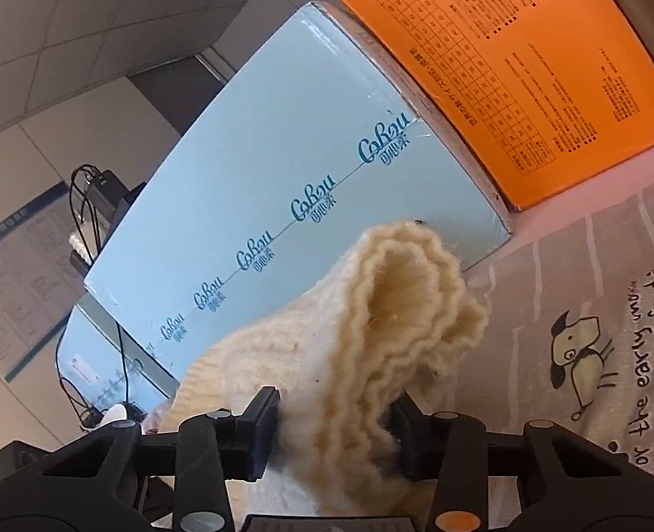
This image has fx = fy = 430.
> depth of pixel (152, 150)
The camera is 318.3 centimetres from pixel (152, 150).
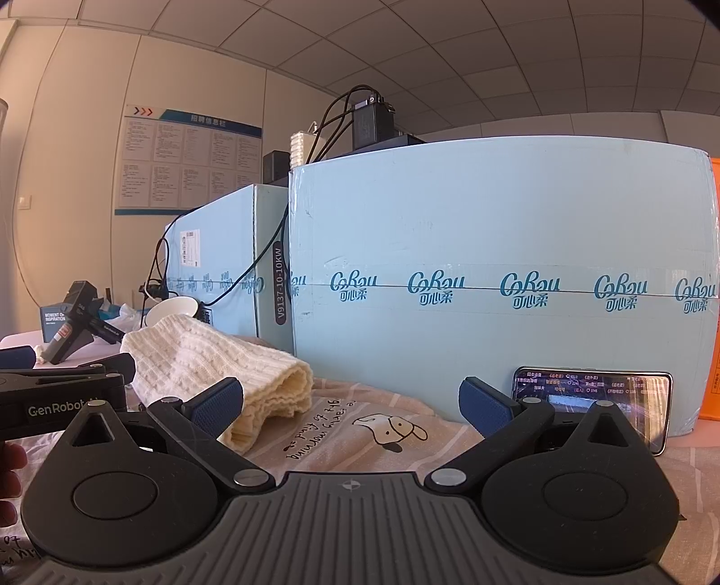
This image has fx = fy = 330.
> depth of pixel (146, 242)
The camera is 188.2 centimetres from pixel (146, 242).
